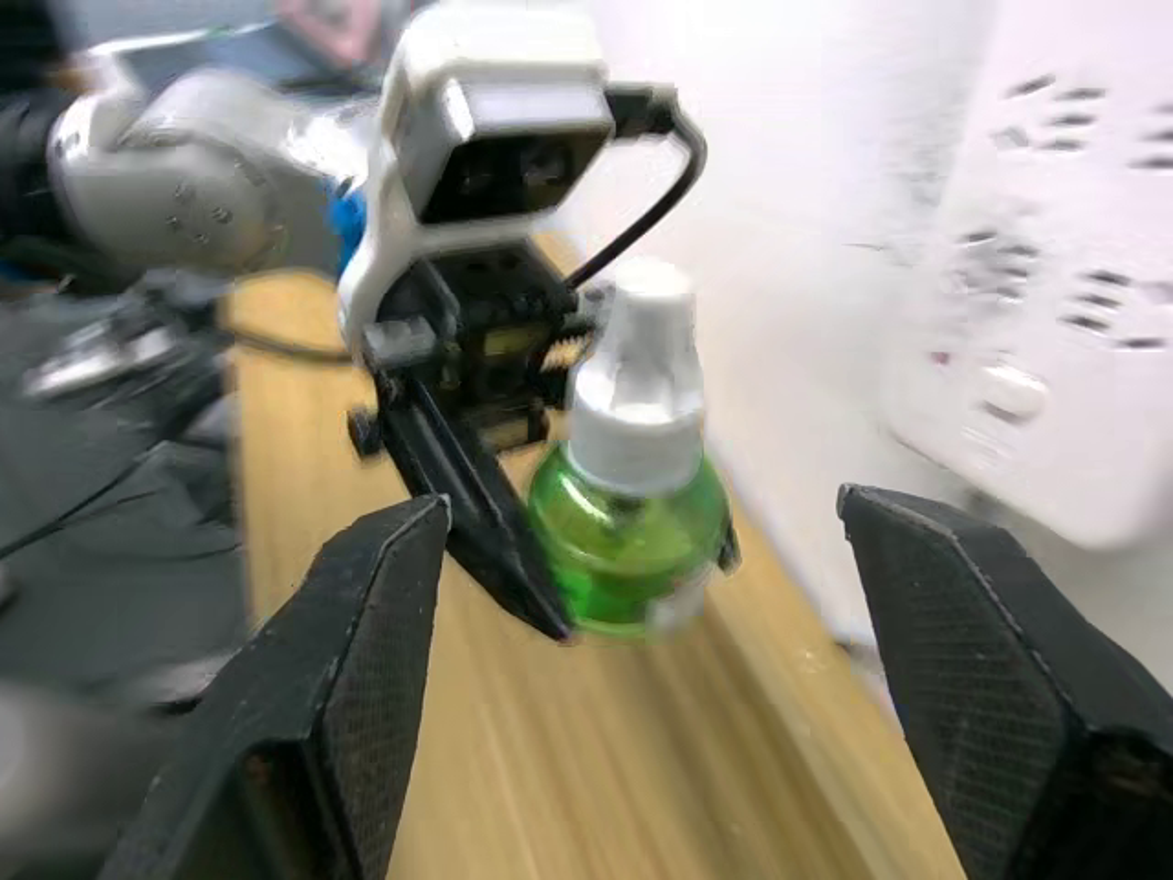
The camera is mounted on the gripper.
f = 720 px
I'm about to grab the white cap. How wide is it in millimetres? Answer in a sentence. Answer: It measures about 27mm.
I'm about to grab the green liquid bottle. How wide is it in millimetres? Answer in a sentence. Answer: It measures about 39mm.
Estimate the distance between the camera and the green liquid bottle. (in millimetres) Tell me briefly. Answer: Roughly 160mm from the viewpoint.
Before I go further, how long is the white cap in millimetres? Tell me briefly. Answer: About 50mm, I think.
